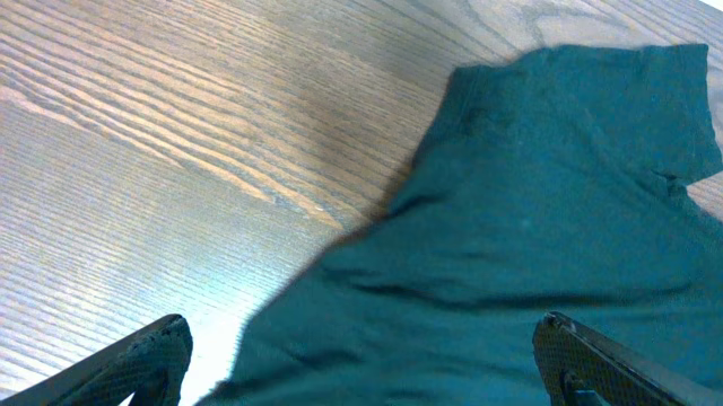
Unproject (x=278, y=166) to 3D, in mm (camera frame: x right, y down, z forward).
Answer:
(-70, -31, 299)

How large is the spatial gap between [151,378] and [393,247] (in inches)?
9.27

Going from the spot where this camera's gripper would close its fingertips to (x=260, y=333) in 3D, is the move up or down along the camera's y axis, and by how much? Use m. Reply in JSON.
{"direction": "down", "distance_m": 0.067}

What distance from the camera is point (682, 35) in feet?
1.20

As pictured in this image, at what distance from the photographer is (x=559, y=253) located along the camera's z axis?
320 mm

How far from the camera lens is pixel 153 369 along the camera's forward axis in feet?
0.26

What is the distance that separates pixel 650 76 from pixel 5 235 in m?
0.57

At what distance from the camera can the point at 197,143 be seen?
293 mm

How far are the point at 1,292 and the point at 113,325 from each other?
0.08m

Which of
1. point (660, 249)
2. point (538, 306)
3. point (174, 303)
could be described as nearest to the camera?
point (174, 303)

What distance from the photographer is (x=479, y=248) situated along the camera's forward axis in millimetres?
312

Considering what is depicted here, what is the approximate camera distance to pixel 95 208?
0.28 metres

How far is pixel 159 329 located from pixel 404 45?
30.8 cm

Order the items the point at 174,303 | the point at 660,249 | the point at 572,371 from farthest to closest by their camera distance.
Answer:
the point at 660,249 → the point at 174,303 → the point at 572,371

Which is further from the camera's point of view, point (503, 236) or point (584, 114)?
point (584, 114)

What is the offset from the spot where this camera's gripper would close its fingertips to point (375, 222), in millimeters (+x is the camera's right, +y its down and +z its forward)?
(10, -18, 209)

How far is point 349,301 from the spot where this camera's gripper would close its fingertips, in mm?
204

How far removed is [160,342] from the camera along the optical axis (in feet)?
0.27

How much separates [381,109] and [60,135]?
0.25m

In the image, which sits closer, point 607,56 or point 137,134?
point 137,134

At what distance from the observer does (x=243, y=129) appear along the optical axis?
299mm

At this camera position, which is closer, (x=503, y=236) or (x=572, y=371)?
(x=572, y=371)

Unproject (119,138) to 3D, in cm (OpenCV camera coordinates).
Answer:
(-19.2, -5.2, 28.5)

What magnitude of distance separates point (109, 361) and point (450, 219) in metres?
0.28

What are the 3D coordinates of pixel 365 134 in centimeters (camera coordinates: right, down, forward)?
(0.1, -5.9, 31.1)

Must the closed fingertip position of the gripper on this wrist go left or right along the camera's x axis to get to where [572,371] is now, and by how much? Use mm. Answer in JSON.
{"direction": "right", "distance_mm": 47}

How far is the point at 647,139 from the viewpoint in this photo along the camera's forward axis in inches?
13.64
